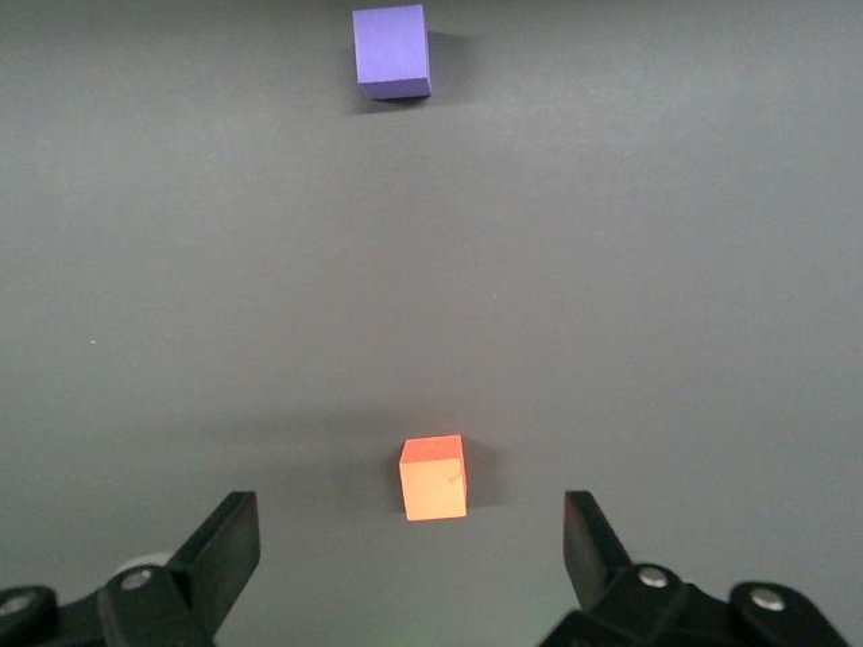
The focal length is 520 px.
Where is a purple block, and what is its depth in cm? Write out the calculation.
Location: (391, 41)
Endpoints: (357, 55), (428, 50)
Apparent span = sqrt((428 - 357)^2 + (55 - 50)^2) = 71 px
Actual span: about 6.2 cm
Distance from the camera = focal length * actual span / apparent span = 520 * 6.2 / 71 = 45.4 cm
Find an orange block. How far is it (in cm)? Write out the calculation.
Location: (433, 461)
Endpoints: (429, 438), (436, 518)
Apparent span = sqrt((436 - 429)^2 + (518 - 438)^2) = 80 px
Actual span: about 8.0 cm
Distance from the camera = focal length * actual span / apparent span = 520 * 8.0 / 80 = 52.0 cm
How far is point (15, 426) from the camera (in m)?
0.59
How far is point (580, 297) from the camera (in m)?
0.53
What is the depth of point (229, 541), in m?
0.13
